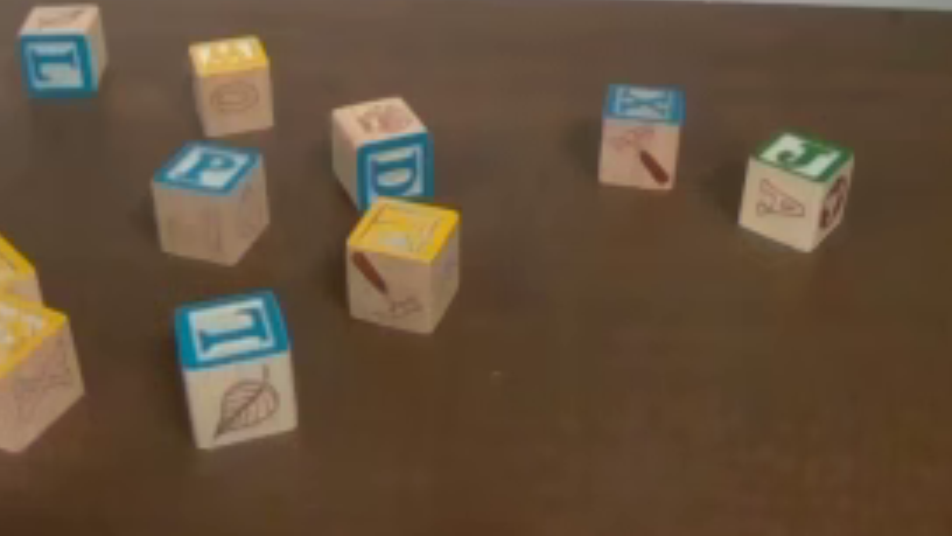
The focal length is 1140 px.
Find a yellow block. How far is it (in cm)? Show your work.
Location: (407, 229)
Edges: (362, 221), (448, 237)
Apparent span = sqrt((448 - 362)^2 + (237 - 221)^2) = 87 px
True span ≈ 2.9 cm
Depth = focal length * true span / apparent span = 1140 * 2.9 / 87 = 38.0 cm
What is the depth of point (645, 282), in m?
0.406
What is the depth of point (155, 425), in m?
0.340
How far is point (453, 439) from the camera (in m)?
0.337
